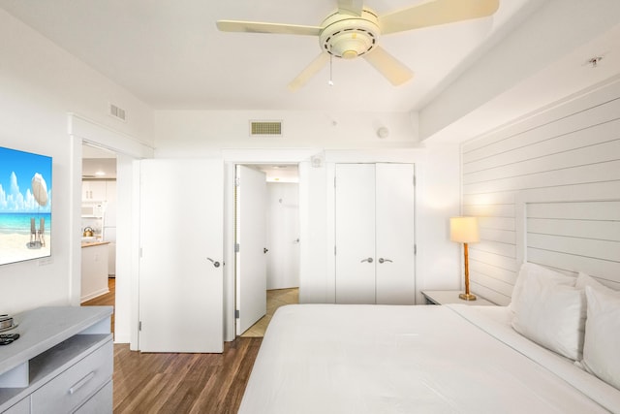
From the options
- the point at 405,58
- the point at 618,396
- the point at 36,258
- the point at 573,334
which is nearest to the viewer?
the point at 618,396

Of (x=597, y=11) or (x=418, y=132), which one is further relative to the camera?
(x=418, y=132)

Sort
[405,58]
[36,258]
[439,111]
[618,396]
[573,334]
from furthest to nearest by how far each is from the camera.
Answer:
[439,111] > [405,58] > [36,258] > [573,334] > [618,396]

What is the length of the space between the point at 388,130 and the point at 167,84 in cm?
236

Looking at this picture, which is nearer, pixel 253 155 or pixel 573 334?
pixel 573 334

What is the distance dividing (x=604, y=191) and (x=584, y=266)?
47 centimetres

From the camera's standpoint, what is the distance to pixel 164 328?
2.75m

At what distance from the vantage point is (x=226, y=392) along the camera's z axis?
82.7 inches

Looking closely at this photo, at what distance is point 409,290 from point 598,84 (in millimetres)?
2254

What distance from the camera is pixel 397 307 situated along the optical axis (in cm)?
209

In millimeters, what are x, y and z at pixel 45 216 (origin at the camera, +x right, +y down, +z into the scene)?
(-1730, 63, 1679)

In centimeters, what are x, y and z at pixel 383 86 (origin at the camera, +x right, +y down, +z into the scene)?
(69, -114, 243)

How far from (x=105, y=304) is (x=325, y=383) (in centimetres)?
448

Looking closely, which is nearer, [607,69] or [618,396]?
[618,396]

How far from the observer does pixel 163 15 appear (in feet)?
5.09

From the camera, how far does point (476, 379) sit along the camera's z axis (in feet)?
3.86

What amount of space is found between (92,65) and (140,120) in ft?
2.32

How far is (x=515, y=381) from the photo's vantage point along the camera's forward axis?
116 cm

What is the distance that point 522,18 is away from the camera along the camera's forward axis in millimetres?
1519

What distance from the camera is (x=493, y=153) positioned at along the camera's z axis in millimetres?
2436

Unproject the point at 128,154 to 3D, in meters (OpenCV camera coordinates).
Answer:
(-1.84, -0.53, 2.61)

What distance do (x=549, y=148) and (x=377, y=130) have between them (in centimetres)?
158

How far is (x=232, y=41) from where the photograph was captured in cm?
178
